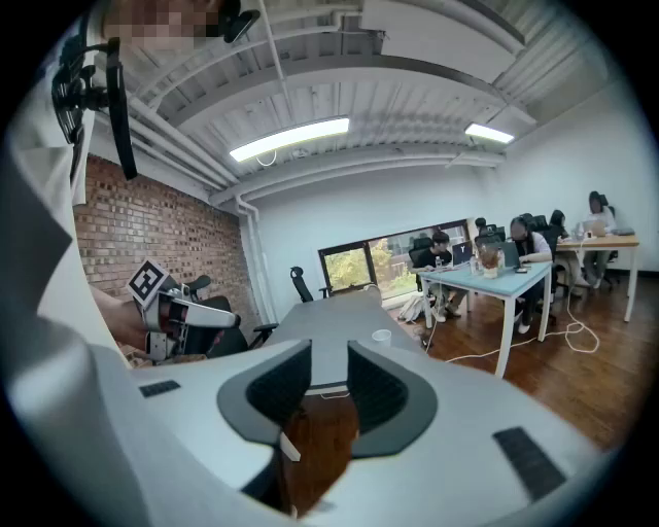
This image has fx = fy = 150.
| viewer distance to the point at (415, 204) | 2.83 metres |
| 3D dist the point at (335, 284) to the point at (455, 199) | 3.37 metres |
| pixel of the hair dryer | Not in the image |
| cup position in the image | (382, 335) |
